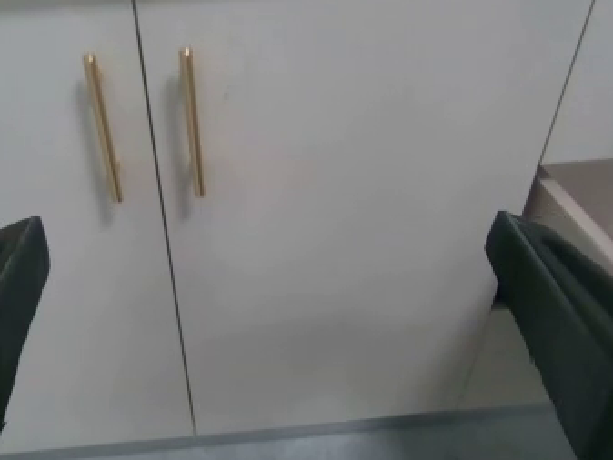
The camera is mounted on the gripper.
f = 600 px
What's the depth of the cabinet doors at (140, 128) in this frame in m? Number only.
0.552
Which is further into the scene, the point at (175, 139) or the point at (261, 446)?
point at (261, 446)
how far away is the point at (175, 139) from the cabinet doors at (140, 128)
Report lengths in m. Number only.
0.035
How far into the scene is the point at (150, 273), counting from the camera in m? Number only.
0.665
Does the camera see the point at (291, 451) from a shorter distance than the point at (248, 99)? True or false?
False
